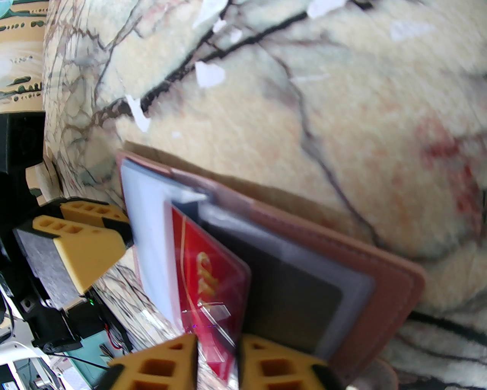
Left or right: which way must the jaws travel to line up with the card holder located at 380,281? Right
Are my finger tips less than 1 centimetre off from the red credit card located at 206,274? No
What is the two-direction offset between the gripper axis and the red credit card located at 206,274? Left by 7 mm / up by 21 mm
